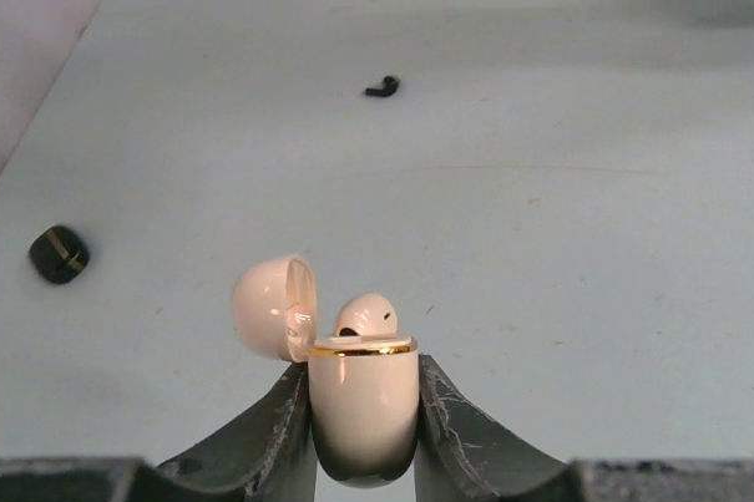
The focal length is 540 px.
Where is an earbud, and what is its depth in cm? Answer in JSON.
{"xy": [367, 318], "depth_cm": 12.5}
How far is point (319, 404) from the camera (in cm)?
10.5
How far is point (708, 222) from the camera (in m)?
0.35
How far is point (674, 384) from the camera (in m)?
0.31
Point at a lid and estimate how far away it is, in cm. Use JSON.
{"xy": [274, 295], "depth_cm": 10.4}
